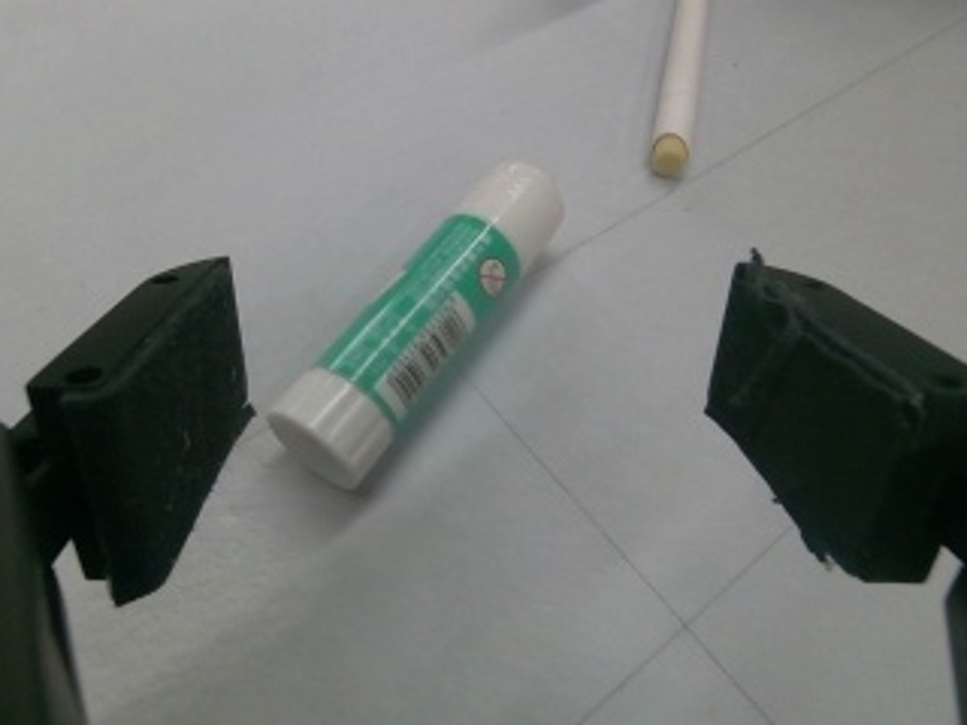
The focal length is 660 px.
Question: Making a collage where they overlap and the real depth order is kept, which of the white stick at [681, 74] or the glue stick at [339, 415] goes behind? Format: JSON
Answer: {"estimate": "the white stick"}

Question: Measuring in pixels up from the bottom edge of the photo, is the white stick at [681, 74] at a lesser height than the glue stick at [339, 415]? Format: JSON
Answer: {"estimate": "no"}

Question: From the camera's angle, does the glue stick at [339, 415] head right if it's pushed at the white stick at [681, 74]? Format: JSON
Answer: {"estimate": "yes"}

Question: If a cloth were dragged sideways across the view toward the right, which would be the final one it met, the glue stick at [339, 415] or the white stick at [681, 74]? Format: JSON
Answer: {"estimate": "the white stick"}

Question: Which of the white stick at [681, 74] or the glue stick at [339, 415] could the wrist camera touch with a shorter straight move? Format: JSON
Answer: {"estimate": "the glue stick"}

